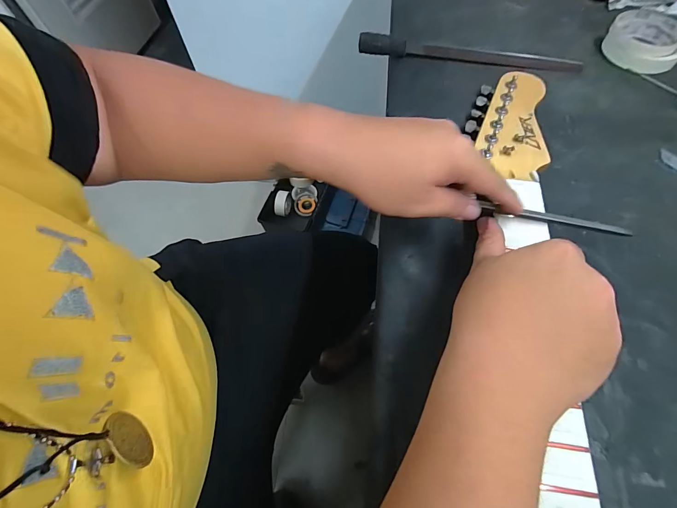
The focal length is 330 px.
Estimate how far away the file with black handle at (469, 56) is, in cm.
44.7
